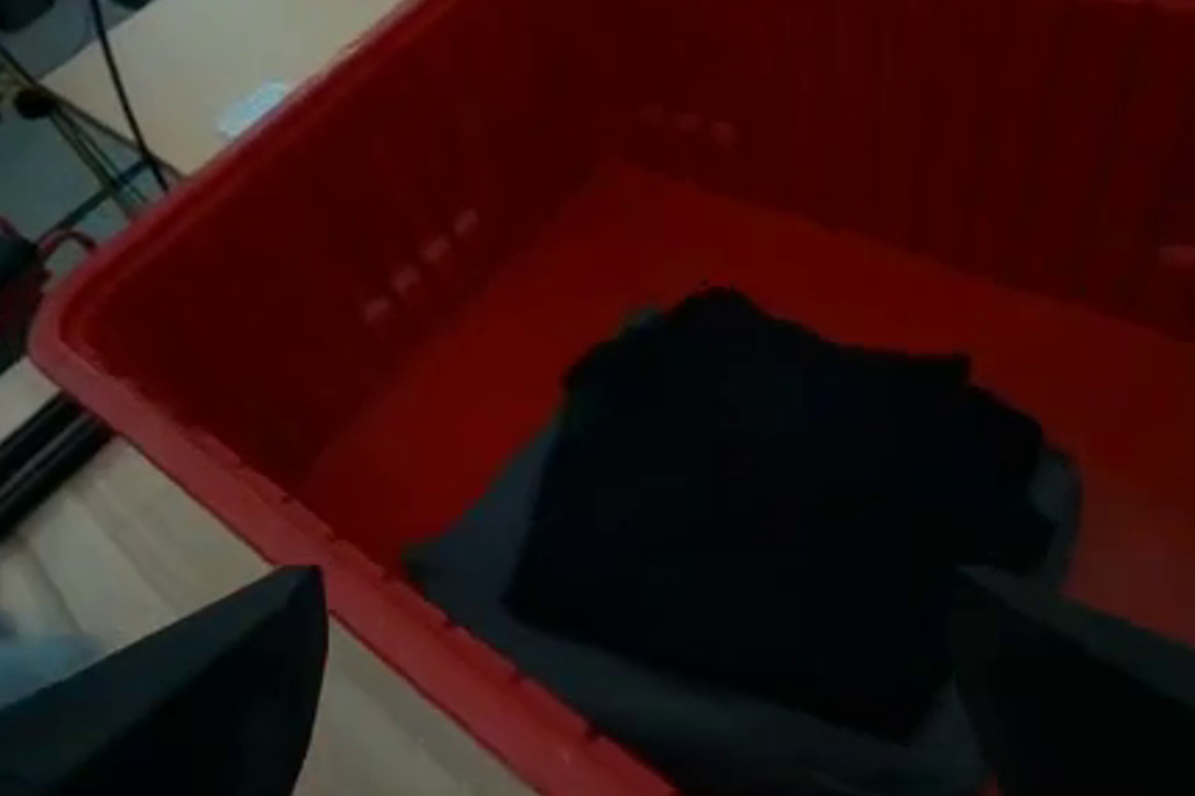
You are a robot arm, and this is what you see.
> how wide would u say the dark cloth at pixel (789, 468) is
My estimate is 0.22 metres.
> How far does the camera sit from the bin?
Depth: 0.47 metres.
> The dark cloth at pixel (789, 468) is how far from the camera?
It's roughly 0.46 metres from the lens.
